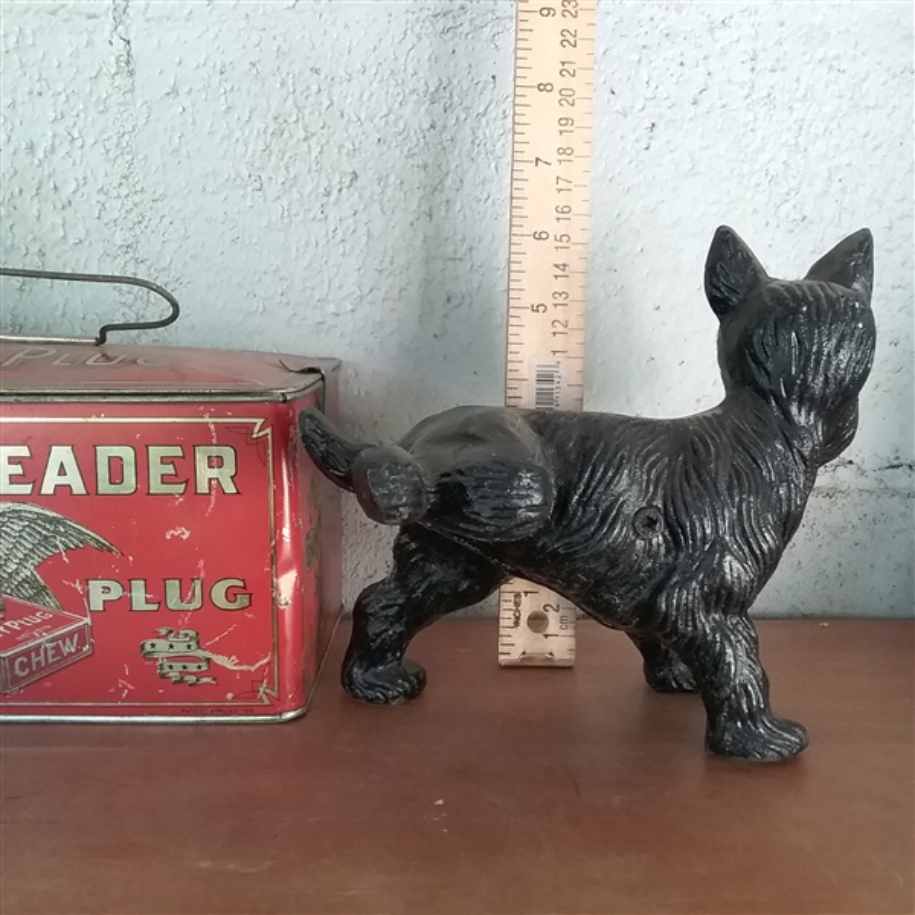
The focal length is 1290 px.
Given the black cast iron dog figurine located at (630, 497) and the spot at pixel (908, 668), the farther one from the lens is the spot at pixel (908, 668).
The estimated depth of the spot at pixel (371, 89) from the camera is 49 centimetres.
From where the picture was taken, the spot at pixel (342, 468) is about 39 centimetres away.
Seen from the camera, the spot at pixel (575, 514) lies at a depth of 39 centimetres.
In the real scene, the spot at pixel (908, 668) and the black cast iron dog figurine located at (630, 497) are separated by 15 centimetres, point to point.
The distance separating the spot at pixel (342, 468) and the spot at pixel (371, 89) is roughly 17 centimetres.
